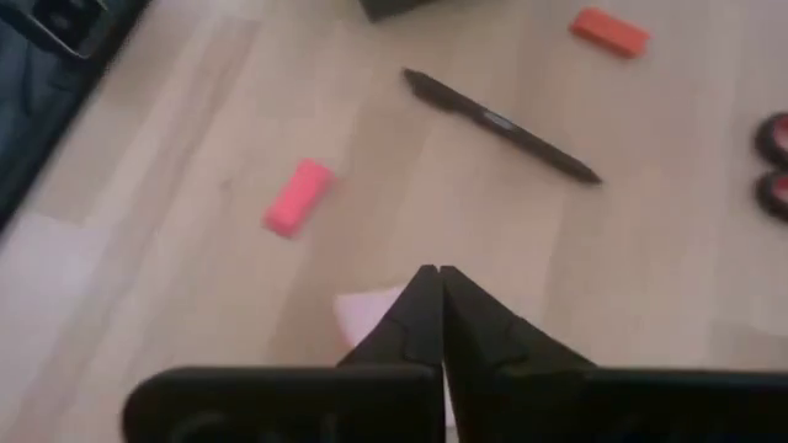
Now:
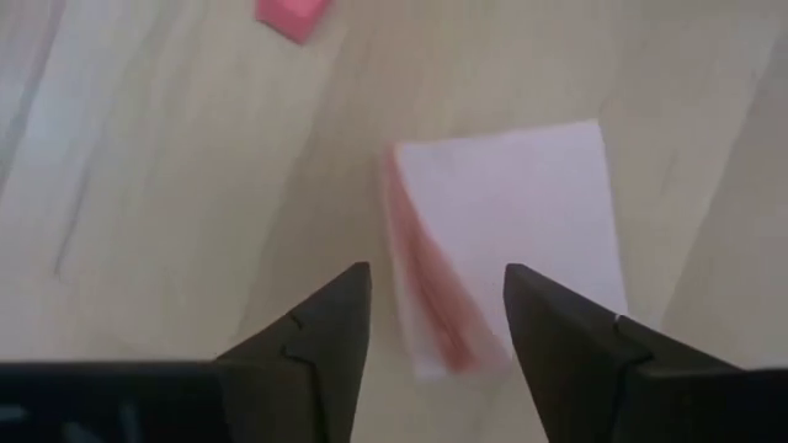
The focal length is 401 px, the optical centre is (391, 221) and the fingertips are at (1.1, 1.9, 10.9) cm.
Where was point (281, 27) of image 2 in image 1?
[278, 231]
